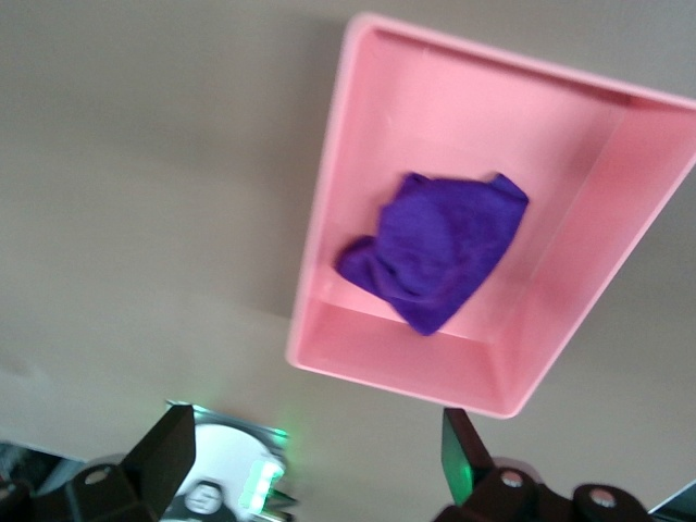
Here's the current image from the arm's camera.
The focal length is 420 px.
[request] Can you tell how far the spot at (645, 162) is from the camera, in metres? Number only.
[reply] 0.315
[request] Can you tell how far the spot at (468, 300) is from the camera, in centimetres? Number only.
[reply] 47.7
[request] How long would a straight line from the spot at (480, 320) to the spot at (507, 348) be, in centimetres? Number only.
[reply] 4.3
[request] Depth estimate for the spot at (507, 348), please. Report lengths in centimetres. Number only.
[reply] 46.9
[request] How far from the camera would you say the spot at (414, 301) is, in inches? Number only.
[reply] 16.7
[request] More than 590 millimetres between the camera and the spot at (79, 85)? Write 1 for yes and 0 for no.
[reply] 0
